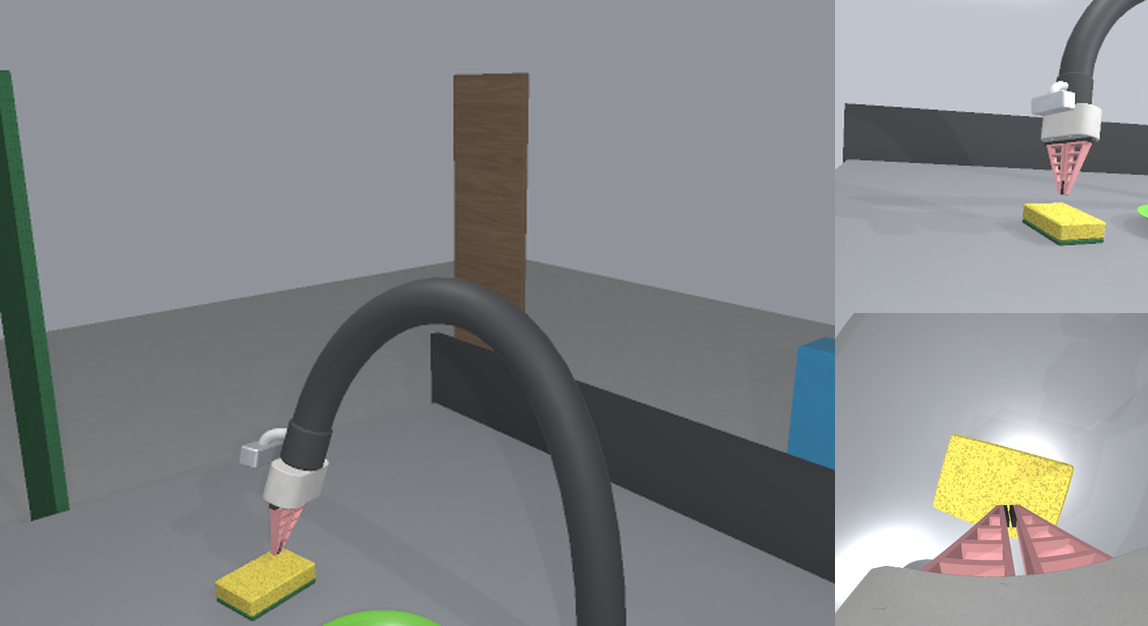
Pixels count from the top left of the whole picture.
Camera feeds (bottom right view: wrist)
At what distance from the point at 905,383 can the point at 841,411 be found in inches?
6.97

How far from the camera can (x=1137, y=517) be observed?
0.132 meters

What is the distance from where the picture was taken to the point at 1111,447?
5.56 inches

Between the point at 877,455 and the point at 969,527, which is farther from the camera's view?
the point at 877,455

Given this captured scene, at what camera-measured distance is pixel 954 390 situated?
0.581 feet

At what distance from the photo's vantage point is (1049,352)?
15.5cm

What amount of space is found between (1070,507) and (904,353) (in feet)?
0.990

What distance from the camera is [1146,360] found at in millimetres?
126

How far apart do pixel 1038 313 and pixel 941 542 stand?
31.3 cm

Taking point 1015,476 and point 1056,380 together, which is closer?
point 1015,476

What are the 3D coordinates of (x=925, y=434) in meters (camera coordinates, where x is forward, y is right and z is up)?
(0.183, -0.075, 0.039)

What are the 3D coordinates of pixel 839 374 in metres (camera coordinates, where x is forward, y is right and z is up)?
(0.248, -0.359, 0.215)

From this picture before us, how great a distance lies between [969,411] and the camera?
0.566 feet

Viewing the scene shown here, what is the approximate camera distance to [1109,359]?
0.139 m

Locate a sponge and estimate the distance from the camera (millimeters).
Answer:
[999,482], 135 millimeters

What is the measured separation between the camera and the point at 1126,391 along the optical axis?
136mm

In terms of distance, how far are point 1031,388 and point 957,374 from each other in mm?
87
